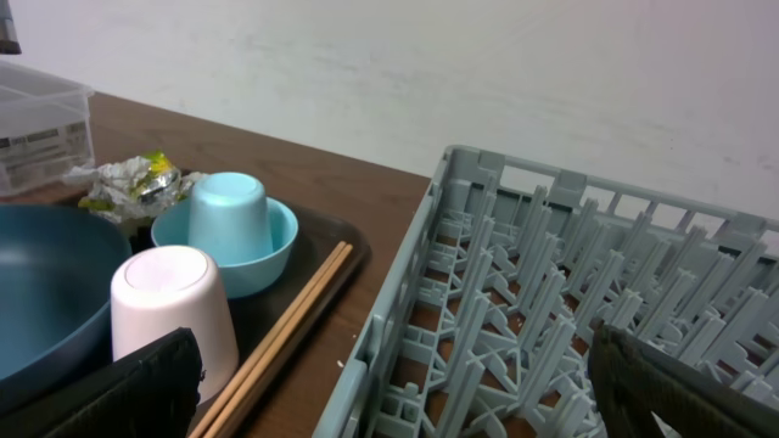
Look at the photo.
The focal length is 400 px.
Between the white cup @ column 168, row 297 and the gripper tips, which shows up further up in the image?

the white cup @ column 168, row 297

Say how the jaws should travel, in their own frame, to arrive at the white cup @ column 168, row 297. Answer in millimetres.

118 millimetres left; 56 millimetres down; 102 millimetres forward

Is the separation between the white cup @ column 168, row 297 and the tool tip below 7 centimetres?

no

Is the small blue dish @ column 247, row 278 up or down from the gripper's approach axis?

down

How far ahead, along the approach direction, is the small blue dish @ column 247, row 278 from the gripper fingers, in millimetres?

approx. 197 millimetres

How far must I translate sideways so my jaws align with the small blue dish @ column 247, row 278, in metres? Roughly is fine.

0.11 metres left

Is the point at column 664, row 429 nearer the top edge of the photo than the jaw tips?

no

